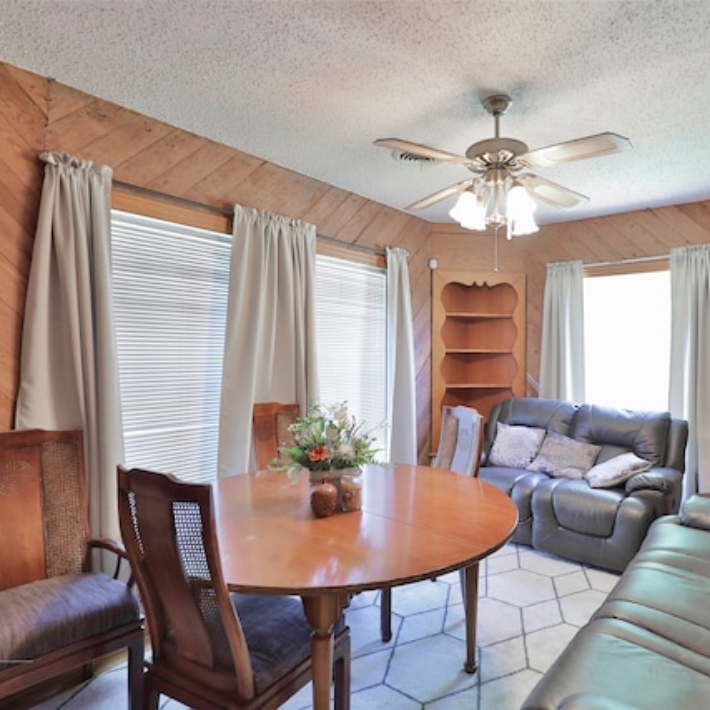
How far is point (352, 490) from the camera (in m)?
2.04
